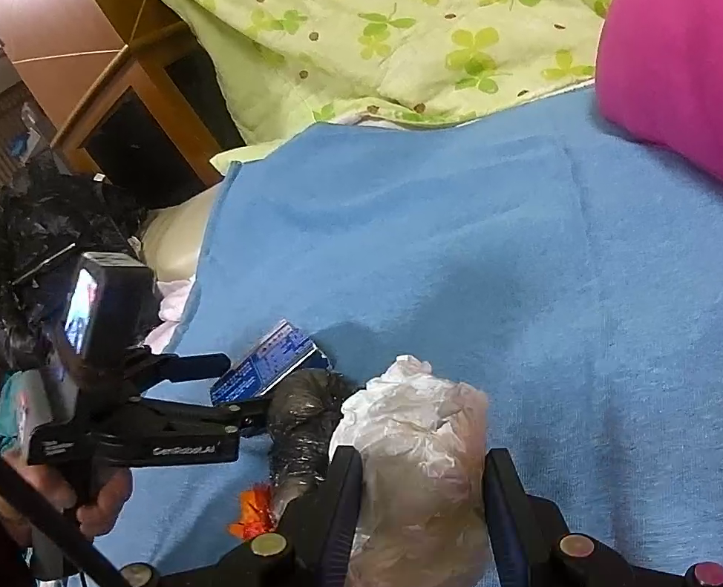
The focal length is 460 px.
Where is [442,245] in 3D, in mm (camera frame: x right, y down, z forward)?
(67, -40, 373)

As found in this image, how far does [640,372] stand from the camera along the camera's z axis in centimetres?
18.6

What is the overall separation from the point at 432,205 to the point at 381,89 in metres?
0.394

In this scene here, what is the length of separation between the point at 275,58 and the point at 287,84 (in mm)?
66

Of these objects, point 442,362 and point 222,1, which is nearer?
point 442,362

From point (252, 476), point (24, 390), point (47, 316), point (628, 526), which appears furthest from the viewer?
point (47, 316)

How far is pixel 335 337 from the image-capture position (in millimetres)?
362

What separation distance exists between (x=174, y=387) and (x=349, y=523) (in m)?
0.416

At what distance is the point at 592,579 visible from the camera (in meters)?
0.059

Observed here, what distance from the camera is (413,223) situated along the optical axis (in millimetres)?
432

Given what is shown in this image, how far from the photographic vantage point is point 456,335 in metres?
0.285

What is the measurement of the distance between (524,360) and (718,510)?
13.3 cm

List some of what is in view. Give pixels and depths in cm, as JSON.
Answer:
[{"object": "crumpled white plastic bag", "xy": [417, 468], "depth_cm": 10.9}]

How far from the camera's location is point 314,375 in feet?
0.908

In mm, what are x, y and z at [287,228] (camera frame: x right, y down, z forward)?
(-95, -83, 575)

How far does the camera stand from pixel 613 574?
5.9cm

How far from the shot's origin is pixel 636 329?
20.5 centimetres

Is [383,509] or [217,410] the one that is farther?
[217,410]
